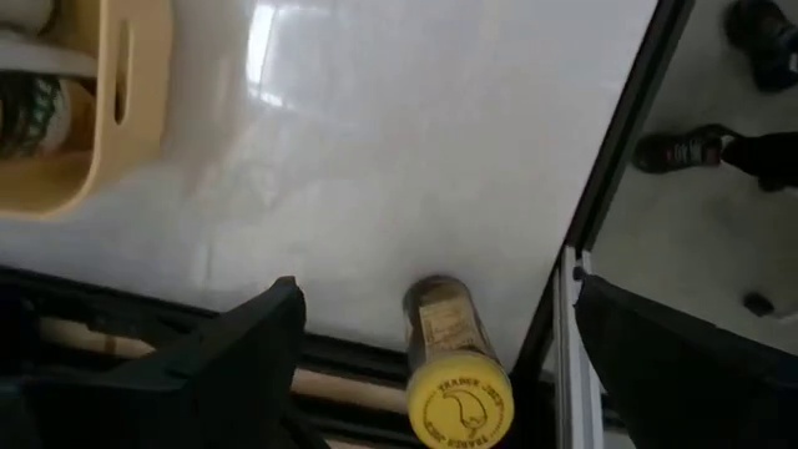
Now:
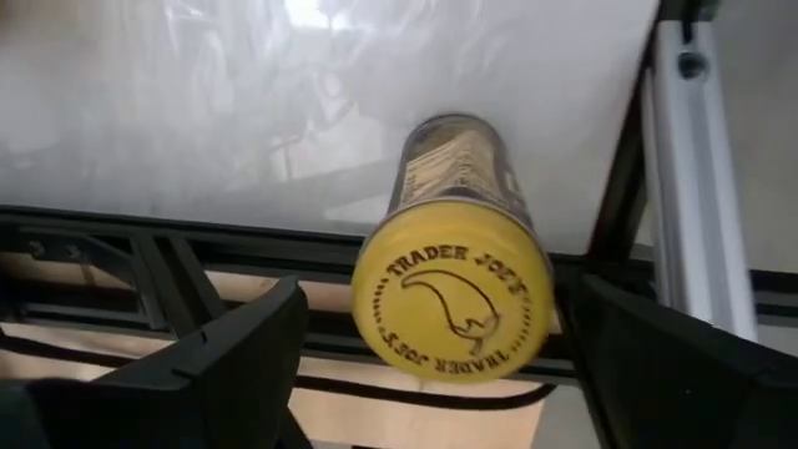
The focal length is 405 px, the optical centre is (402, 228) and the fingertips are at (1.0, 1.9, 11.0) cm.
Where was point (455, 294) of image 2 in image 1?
[468, 403]
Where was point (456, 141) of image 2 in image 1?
[454, 302]
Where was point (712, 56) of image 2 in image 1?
[588, 272]
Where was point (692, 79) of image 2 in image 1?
[578, 281]
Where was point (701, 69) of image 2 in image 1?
[583, 277]
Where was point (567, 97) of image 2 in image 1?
[515, 274]
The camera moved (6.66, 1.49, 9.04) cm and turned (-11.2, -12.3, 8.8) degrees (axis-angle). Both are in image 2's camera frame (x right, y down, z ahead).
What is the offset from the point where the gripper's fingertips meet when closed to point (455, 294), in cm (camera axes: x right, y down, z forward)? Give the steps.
Same point in image 1: (468, 403)
Lens distortion: small
Without the rotation = (468, 403) rotated by (11.2, 12.3, -8.8) degrees = (576, 305)
Disparity in x = 576 - 455 = 121 px
Pixels from centre = 576 - 402 = 174 px
Depth = (focal length × move right - pixels from centre × move ahead) / disparity = (405 × 6.66 - 174 × 9.04) / 121 = (2697.3 - 1572.96) / 121 = 1124.34 / 121 = 9.3 cm
Right of the camera = (x - centre x) × depth / focal length = (455 - 402) × 9.3 / 405 = 1.2 cm
Down from the camera = (y - centre y) × depth / focal length = (294 - 228) × 9.3 / 405 = 1.5 cm
Offset = (right, down, depth) - fingertips = (1.2, 1.5, 9.3) - (1.0, 1.9, 11.0) = (0.2, -0.4, -1.7) cm
Is that point where the fingertips would close? yes
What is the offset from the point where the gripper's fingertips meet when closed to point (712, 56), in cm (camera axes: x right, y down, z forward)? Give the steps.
Same point in image 1: (588, 272)
Lens distortion: small
Without the rotation = (588, 272) rotated by (11.2, 12.3, -8.8) degrees = (707, 153)
Disparity in y = 153 - 56 = 97 px
Pixels from centre = 153 - 228 = -75 px
Depth = (focal length × move down - pixels from centre × move ahead) / disparity = (405 × 1.49 - (-75) × 9.04) / 97 = (603.45 - (-678)) / 97 = 1281.45 / 97 = 13.2 cm
Right of the camera = (x - centre x) × depth / focal length = (712 - 402) × 13.2 / 405 = 10.1 cm
Down from the camera = (y - centre y) × depth / focal length = (56 - 228) × 13.2 / 405 = -5.6 cm
Offset = (right, down, depth) - fingertips = (10.1, -5.6, 13.2) - (1.0, 1.9, 11.0) = (9.1, -7.5, 2.2) cm
Is that point where the fingertips would close? no
